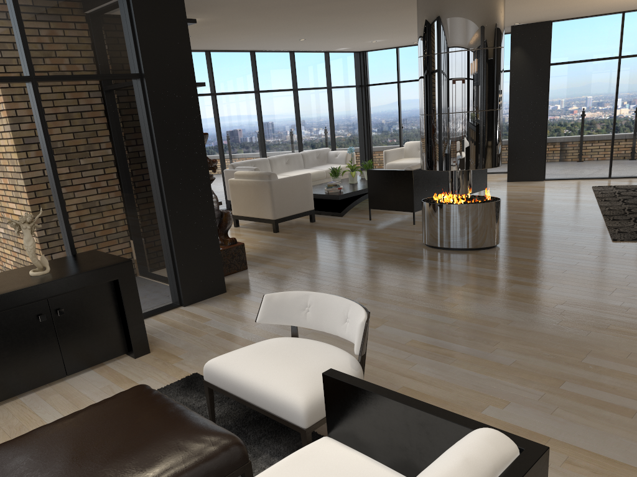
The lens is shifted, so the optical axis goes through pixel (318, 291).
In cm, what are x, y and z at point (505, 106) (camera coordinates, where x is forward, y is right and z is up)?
(1128, 384, 380)

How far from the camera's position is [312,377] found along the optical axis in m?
2.60

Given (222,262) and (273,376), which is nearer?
(273,376)

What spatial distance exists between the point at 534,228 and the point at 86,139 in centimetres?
520

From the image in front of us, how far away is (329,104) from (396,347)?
8.88 meters

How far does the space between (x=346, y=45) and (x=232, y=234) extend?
4867mm

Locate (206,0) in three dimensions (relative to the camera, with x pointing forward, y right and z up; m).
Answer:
(5.34, -1.09, 2.83)

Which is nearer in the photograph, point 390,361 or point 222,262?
point 390,361

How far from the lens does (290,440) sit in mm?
2893

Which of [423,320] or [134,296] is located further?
[423,320]

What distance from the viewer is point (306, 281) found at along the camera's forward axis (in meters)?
5.56

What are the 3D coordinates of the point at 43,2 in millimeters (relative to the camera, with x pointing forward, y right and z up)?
(3966, -1988, 2085)

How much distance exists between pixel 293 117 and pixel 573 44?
17.1ft

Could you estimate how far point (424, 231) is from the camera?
21.1ft

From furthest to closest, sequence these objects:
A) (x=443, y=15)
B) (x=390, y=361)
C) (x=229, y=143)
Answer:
(x=229, y=143) > (x=443, y=15) > (x=390, y=361)

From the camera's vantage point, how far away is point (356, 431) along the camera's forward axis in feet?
6.39

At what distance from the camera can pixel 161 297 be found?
5.05 metres

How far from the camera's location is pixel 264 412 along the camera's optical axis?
264 cm

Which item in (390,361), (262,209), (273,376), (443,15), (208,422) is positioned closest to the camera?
(208,422)

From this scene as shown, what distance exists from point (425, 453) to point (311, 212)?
6816 millimetres

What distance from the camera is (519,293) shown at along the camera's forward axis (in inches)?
186

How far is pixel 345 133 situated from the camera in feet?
39.8

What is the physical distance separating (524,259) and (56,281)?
4367 millimetres
